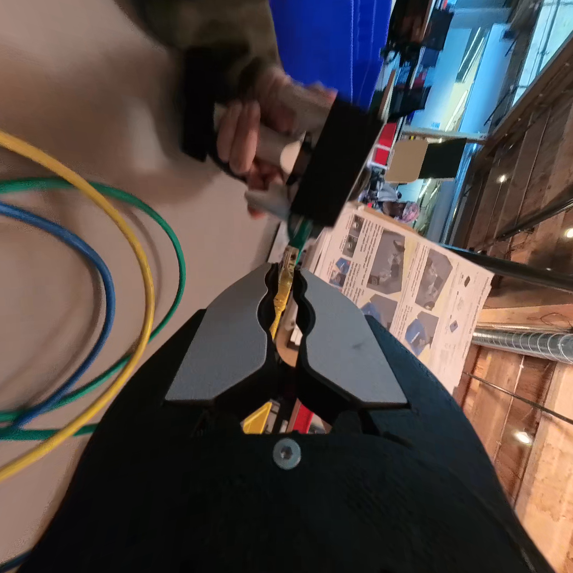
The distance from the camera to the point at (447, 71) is 496 cm.
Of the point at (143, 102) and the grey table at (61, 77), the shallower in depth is the grey table at (61, 77).
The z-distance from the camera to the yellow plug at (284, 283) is 13 cm.
